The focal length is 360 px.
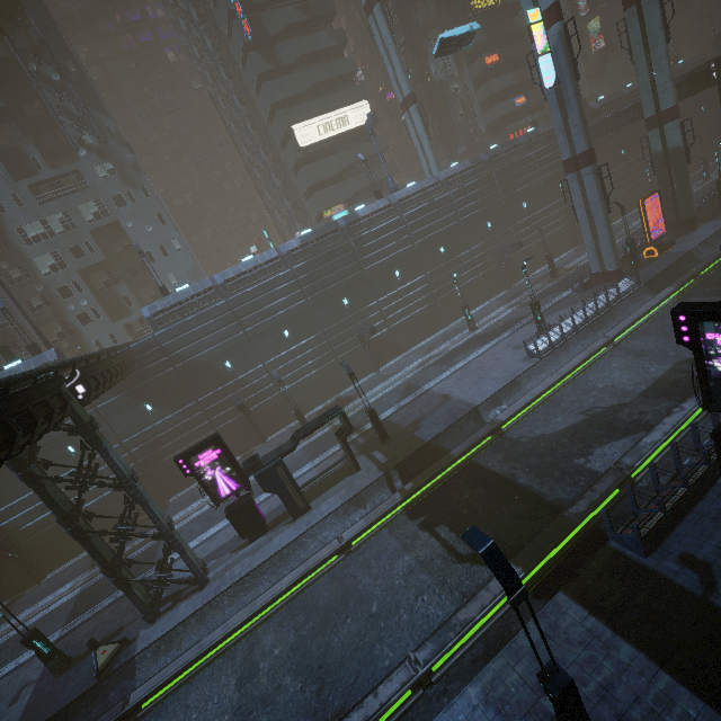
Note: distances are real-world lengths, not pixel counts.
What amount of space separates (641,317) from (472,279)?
1686cm

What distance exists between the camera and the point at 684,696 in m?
7.66

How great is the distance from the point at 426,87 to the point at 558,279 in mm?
32220

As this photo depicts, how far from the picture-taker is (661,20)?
26.9 m

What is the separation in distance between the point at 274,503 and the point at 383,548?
819 centimetres

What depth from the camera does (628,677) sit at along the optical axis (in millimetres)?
8297

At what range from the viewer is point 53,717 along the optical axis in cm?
1466

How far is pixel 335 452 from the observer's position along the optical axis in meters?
24.0

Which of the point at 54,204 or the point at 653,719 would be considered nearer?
the point at 653,719

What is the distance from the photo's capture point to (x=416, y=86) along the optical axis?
50.3 meters

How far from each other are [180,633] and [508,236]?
4231cm

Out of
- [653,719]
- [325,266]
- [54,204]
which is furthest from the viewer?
[54,204]

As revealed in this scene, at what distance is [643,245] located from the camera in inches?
1257

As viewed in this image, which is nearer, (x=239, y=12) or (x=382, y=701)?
(x=382, y=701)

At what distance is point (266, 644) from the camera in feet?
47.6

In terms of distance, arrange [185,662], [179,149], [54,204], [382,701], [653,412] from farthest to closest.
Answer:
[179,149]
[54,204]
[653,412]
[185,662]
[382,701]

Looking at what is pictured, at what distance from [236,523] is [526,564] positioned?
13.8 meters

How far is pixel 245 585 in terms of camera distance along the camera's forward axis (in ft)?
55.7

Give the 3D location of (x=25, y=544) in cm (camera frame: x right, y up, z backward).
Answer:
(-2384, -1310, -2564)

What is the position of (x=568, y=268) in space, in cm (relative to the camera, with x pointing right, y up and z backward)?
(2137, 944, -3706)

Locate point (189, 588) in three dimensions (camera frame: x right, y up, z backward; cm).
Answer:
(-851, -1137, -1797)

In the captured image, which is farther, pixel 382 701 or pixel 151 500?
pixel 151 500

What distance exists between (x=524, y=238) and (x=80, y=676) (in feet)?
157
